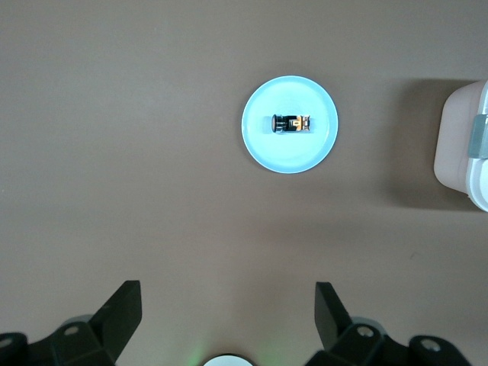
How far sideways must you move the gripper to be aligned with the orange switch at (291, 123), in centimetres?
Roughly 9.3cm to the right for the orange switch at (291, 123).
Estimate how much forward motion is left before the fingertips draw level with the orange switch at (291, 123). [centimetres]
39.8cm from the fingertips.
